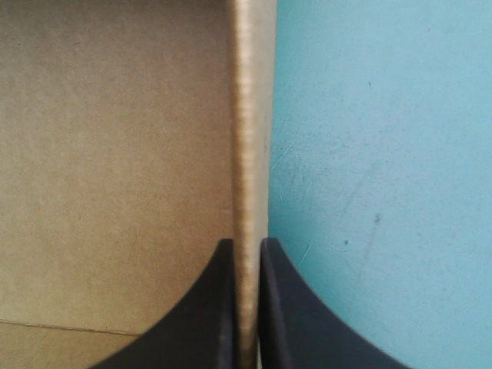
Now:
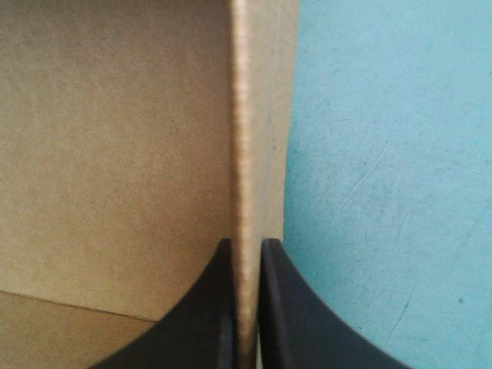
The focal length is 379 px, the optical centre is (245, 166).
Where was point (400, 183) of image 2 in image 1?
[297, 160]
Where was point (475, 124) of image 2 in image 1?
[348, 117]
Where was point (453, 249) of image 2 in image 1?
[333, 203]
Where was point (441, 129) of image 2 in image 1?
[325, 121]
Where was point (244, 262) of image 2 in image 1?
moved
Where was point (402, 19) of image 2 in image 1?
[299, 49]
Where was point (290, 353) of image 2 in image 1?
on the gripper
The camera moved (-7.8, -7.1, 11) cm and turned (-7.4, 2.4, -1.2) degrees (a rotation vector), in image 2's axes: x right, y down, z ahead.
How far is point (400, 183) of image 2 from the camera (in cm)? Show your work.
In image 1: (297, 160)
Lens distortion: small
Corrected for the turn = (297, 160) rotated by (7.4, -2.4, 1.2) degrees = (282, 112)
Disparity in x = 282 - 400 = -118 px
Pixels from centre = 282 - 245 = 37 px
Depth = (focal length * move right - pixels from centre * move ahead) / disparity = (379 * (-7.8) - 37 * 11) / (-118) = (-2956.2 - 407) / (-118) = -3363.2 / (-118) = 28.5 cm
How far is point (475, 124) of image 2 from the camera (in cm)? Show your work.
In image 1: (348, 117)
Lens distortion: small
Corrected for the turn = (348, 117) rotated by (7.4, -2.4, 1.2) degrees = (335, 69)
Disparity in x = 335 - 475 = -140 px
Pixels from centre = 335 - 245 = 90 px
Depth = (focal length * move right - pixels from centre * move ahead) / disparity = (379 * (-7.8) - 90 * 11) / (-140) = (-2956.2 - 990) / (-140) = -3946.2 / (-140) = 28.2 cm
